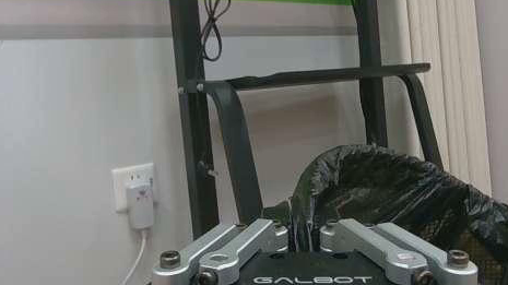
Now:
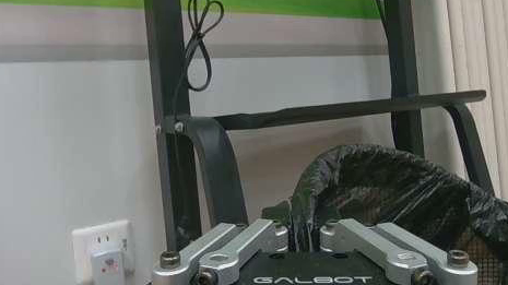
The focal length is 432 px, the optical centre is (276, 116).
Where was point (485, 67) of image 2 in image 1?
[437, 45]
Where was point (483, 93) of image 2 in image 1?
[430, 65]
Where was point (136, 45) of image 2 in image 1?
[159, 25]
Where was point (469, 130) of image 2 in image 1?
[419, 96]
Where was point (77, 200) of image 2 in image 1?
[115, 146]
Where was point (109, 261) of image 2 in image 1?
[142, 192]
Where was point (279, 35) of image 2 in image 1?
[268, 18]
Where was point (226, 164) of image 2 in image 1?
[237, 112]
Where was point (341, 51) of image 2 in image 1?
[319, 32]
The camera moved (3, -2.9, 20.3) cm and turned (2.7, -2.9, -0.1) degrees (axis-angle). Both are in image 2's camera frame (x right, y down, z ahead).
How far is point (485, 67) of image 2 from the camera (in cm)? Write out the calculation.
Match in image 1: (437, 45)
Lens distortion: small
Without the rotation = (437, 45) rotated by (-2.7, 2.9, 0.1) degrees = (461, 65)
Disparity in x = 461 - 485 = -24 px
Pixels from centre = 461 - 276 = 185 px
Depth = (focal length * move right - pixels from centre * move ahead) / disparity = (432 * 3 - 185 * 20.3) / (-24) = (1296 - 3755.5) / (-24) = -2459.5 / (-24) = 102.5 cm
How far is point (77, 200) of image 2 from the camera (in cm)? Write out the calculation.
Match in image 1: (115, 146)
Lens distortion: small
Without the rotation = (115, 146) rotated by (-2.7, 2.9, 0.1) degrees = (139, 166)
Disparity in x = 139 - 77 = 62 px
Pixels from centre = 139 - 276 = -137 px
Depth = (focal length * move right - pixels from centre * move ahead) / disparity = (432 * 3 - (-137) * 20.3) / 62 = (1296 - (-2781.1)) / 62 = 4077.1 / 62 = 65.8 cm
